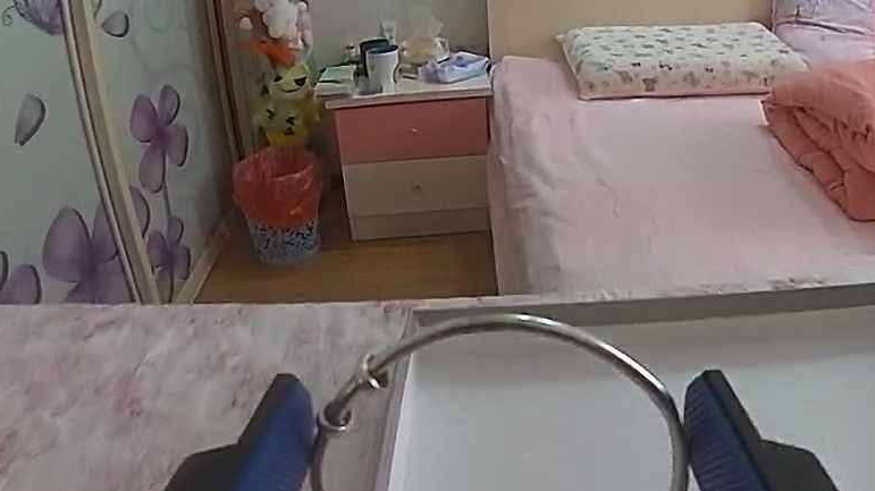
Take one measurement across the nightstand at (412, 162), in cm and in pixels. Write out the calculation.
Real span ≈ 47.0 cm
Opposite edges: (406, 79), (418, 235)
Span in the image = √((418 − 406)² + (235 − 79)²) = 156 px
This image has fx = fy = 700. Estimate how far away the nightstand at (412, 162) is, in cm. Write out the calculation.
Depth = focal length × real span ÷ span in the image = 700 × 47.0 ÷ 156 = 210.9 cm
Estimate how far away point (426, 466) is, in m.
0.306
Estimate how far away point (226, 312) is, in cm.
43.5
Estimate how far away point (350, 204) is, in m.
2.048
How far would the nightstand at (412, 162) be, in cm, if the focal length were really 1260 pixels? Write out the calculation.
Depth = focal length × real span ÷ span in the image = 1260 × 47.0 ÷ 156 = 379.6 cm
